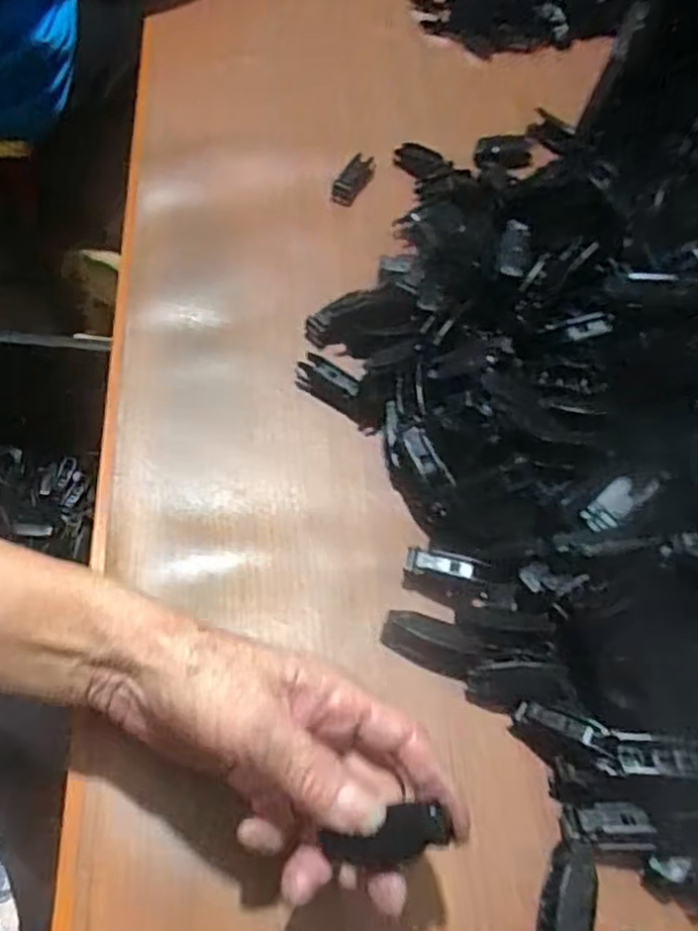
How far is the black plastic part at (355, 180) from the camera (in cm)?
54.4
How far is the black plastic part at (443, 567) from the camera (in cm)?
37.3
